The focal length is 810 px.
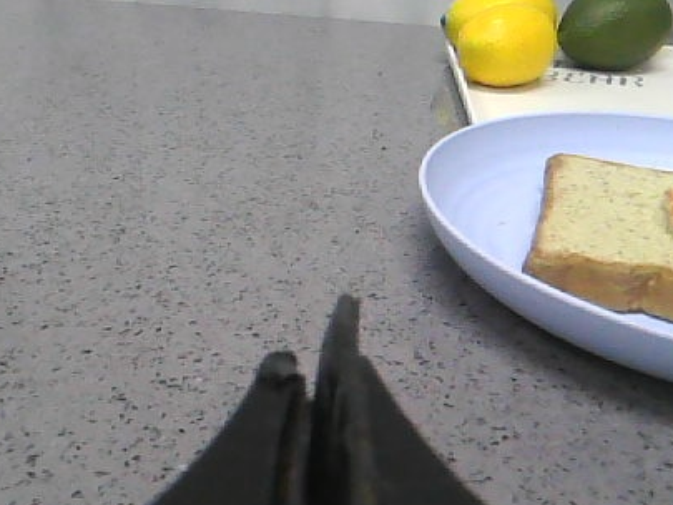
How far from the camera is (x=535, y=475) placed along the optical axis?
22.4 centimetres

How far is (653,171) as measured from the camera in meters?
0.37

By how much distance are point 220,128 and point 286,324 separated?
8.20 inches

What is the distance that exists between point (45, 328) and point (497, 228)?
0.19 m

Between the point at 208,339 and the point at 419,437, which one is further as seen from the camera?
the point at 208,339

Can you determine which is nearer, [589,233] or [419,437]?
[419,437]

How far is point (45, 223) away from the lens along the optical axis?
13.44 inches

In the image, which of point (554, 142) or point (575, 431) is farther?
point (554, 142)

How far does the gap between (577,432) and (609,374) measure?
0.04 m

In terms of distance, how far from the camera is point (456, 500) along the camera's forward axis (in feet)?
0.27

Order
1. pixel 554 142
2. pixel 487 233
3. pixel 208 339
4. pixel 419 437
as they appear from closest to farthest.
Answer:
pixel 419 437 → pixel 208 339 → pixel 487 233 → pixel 554 142

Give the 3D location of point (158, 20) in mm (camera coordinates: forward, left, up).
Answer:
(700, 154, 201)

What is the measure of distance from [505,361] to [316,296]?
0.07 metres

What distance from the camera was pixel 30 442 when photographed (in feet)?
0.73

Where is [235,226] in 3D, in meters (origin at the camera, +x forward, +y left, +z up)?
(0.349, 0.044, 0.011)

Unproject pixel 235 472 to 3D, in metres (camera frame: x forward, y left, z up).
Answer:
(0.084, 0.010, -0.022)

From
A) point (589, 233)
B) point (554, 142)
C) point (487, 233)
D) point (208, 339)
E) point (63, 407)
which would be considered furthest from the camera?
point (554, 142)

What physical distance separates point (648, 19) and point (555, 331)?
409 mm

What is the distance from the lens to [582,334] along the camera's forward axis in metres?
0.26

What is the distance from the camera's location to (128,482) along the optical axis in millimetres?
212

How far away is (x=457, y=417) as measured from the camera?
0.24 m

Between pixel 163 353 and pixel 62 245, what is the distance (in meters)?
0.09

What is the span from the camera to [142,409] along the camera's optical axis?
237 millimetres
